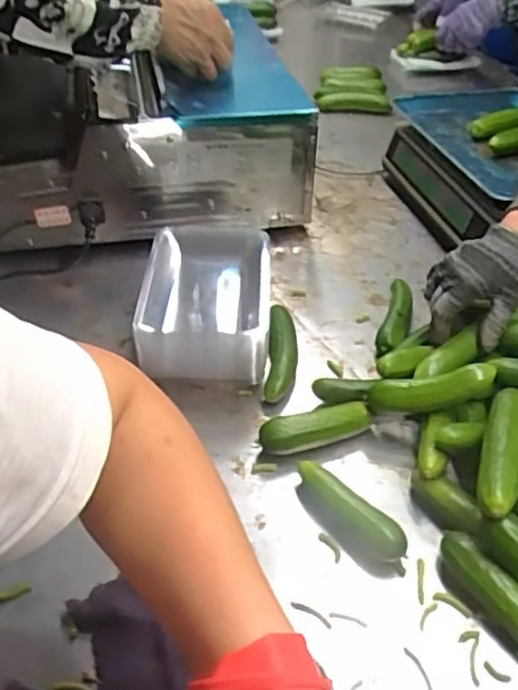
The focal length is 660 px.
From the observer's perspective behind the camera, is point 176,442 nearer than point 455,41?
Yes

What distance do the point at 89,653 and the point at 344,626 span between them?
18.4cm

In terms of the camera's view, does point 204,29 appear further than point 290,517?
Yes

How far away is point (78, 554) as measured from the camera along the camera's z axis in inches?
21.01

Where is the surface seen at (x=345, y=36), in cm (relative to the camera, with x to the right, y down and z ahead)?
(23.1, -81.7, 176.3)

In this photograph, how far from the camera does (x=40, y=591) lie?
19.81 inches

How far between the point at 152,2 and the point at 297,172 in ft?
0.845

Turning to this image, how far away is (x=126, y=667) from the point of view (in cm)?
44.9

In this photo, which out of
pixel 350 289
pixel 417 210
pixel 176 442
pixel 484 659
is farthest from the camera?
pixel 417 210

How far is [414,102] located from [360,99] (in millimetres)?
277

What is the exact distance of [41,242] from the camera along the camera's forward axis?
2.751 feet

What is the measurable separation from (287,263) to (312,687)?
642 millimetres

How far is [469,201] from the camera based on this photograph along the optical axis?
827mm

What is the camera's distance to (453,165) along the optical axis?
2.801 feet

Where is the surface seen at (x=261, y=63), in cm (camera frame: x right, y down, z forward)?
(0.4, -39.4, 93.3)

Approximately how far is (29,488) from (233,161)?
60.3cm

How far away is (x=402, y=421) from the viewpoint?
25.31 inches

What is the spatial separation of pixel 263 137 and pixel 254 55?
0.661 feet

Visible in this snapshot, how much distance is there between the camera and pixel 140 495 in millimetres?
334

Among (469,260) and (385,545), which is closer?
(385,545)

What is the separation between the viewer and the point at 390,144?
3.329 feet

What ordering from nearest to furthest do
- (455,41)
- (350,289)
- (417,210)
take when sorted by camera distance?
(350,289)
(417,210)
(455,41)

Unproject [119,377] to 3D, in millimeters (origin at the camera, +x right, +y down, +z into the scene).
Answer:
(-77, 18, 367)
